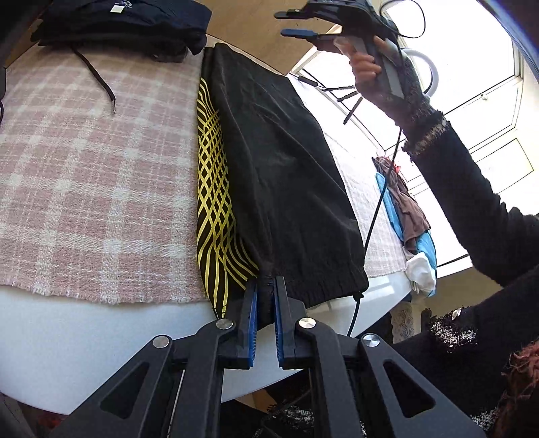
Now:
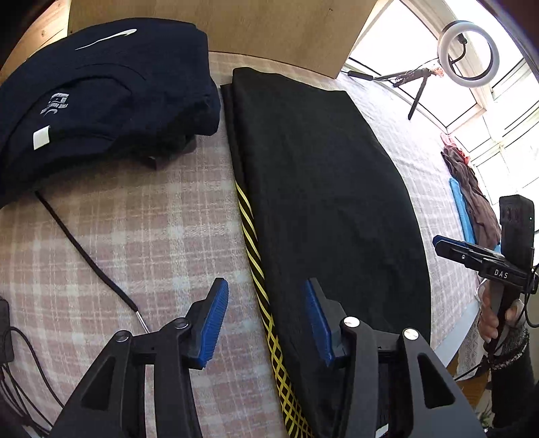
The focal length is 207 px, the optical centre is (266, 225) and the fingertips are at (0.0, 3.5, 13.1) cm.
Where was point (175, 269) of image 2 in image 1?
[140, 114]
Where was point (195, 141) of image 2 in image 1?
[184, 56]
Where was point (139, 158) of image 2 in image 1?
[148, 54]
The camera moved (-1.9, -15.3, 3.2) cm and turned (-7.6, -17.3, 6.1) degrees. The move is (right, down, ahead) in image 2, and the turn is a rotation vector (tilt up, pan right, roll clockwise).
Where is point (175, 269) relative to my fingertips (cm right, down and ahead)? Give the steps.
Match in image 1: (140, 114)
Lens distortion: too large to triangulate
Estimated depth ≈ 14.1 cm
Right of the camera ≈ -6.8 cm
Down from the camera ≈ 3.3 cm
Offset = (right, down, depth) − fingertips = (-6.8, 3.3, 14.1) − (0.0, 3.5, 13.1) = (-6.8, -0.2, 1.0) cm
If I closed now, would that point be between the fingertips? no
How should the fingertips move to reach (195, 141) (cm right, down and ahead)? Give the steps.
Match in image 1: (184, 56)
Lens distortion: too large to triangulate
Estimated depth ≈ 18.1 cm
Right of the camera ≈ -6.9 cm
Down from the camera ≈ -8.2 cm
Offset = (right, down, depth) − fingertips = (-6.9, -8.2, 18.1) − (0.0, 3.5, 13.1) = (-6.9, -11.7, 5.0) cm
If I closed now, would that point be between the fingertips? no
